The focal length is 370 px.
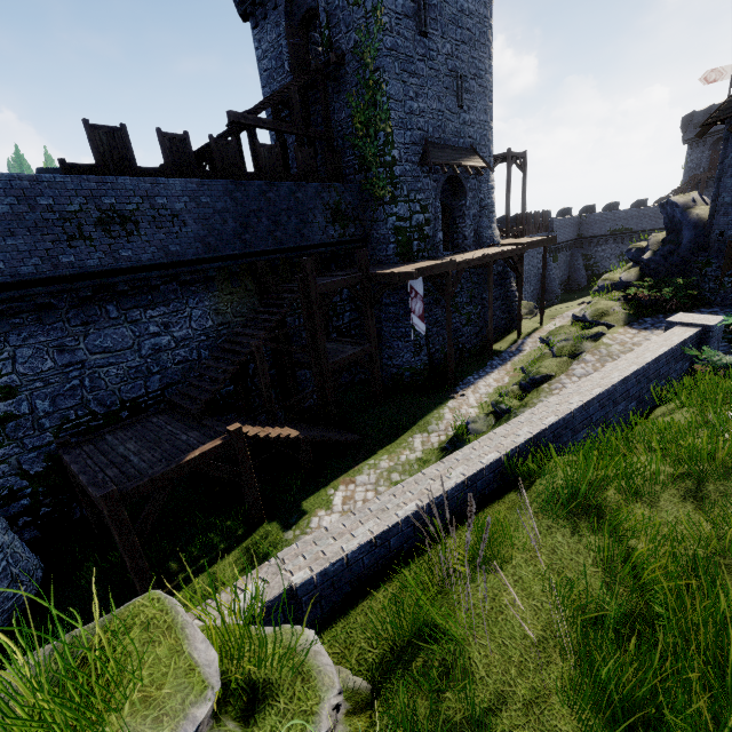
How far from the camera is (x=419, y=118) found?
1780 cm

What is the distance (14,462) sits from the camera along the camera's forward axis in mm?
10414

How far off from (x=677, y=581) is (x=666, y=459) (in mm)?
2034

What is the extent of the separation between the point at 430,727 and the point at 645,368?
7.84m

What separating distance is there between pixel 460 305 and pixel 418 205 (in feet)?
20.5

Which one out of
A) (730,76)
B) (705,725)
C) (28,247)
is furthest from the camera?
(730,76)

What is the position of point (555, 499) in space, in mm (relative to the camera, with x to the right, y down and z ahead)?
(2042, 1438, 3949)

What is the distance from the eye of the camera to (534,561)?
354 centimetres

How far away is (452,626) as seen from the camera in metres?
3.08

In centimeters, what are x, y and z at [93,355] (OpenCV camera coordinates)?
(-855, -34, 1148)

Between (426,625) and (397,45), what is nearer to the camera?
(426,625)

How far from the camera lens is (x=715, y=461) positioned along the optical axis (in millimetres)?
4133

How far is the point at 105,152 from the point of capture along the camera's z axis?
11.4 meters

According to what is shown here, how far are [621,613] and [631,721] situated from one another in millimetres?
853

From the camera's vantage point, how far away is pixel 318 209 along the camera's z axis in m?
16.8

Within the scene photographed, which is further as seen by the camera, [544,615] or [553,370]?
[553,370]

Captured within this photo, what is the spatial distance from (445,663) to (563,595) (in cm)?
109

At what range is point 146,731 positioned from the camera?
6.29 feet

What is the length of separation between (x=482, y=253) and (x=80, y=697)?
20.8m

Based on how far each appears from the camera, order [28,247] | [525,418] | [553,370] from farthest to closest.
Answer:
[553,370]
[28,247]
[525,418]

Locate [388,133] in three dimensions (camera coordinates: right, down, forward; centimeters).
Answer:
(102, -1067, 1678)

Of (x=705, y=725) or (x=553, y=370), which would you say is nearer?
(x=705, y=725)

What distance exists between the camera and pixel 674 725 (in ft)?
7.25
